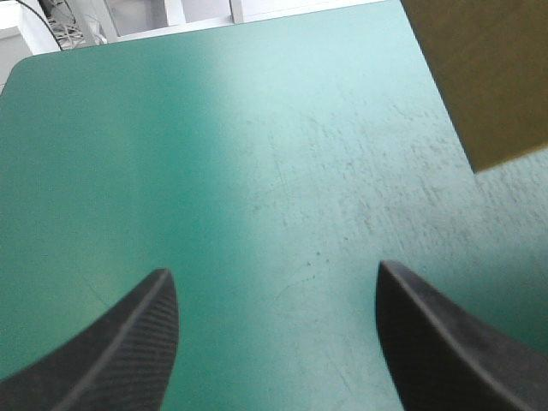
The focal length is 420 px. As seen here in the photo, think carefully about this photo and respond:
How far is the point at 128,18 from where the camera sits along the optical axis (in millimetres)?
1829

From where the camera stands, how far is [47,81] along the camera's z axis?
0.585 metres

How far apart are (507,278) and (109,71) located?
1.756 feet

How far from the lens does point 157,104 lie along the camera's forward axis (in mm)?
537

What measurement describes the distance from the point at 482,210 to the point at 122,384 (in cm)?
38.3

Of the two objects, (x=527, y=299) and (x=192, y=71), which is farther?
(x=192, y=71)

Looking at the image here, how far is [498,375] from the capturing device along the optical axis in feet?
0.213

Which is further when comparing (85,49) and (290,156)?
(85,49)

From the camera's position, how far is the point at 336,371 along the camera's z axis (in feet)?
1.015

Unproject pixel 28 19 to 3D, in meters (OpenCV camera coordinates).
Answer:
(-0.638, -0.437, 1.129)

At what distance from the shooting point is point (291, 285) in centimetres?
35.7

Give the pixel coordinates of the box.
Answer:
(488,77)

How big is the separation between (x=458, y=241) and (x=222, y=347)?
219mm

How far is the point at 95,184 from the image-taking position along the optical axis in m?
0.450

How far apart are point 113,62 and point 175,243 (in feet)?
1.121

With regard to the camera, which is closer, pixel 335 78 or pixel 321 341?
pixel 321 341

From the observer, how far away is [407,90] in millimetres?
517

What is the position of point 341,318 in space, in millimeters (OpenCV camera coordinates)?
(56, 106, 334)
